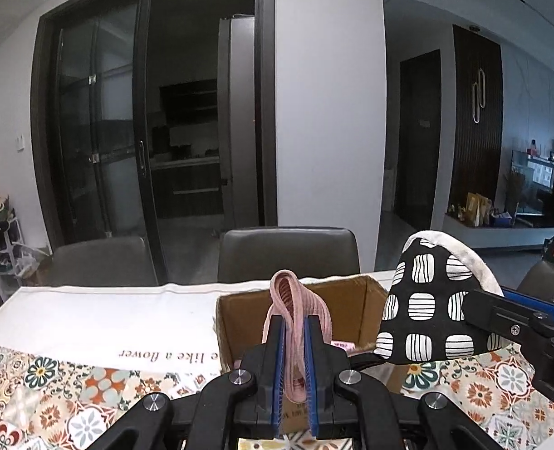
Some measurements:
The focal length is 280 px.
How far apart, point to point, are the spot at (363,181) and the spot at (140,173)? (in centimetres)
123.1 centimetres
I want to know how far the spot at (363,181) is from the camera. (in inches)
56.5 inches
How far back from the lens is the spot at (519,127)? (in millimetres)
2009 millimetres
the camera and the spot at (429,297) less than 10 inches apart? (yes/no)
yes
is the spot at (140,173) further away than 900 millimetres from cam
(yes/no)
yes
